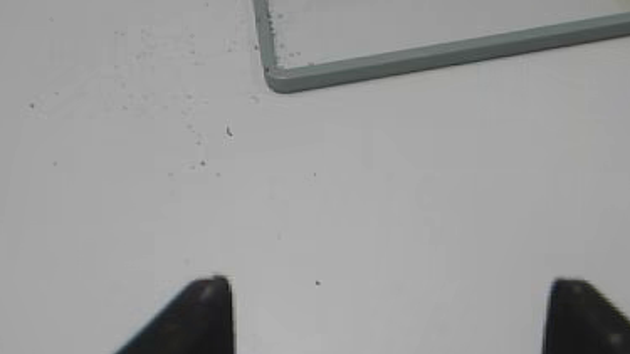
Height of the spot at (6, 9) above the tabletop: 0 millimetres.
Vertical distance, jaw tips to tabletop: 229 millimetres.
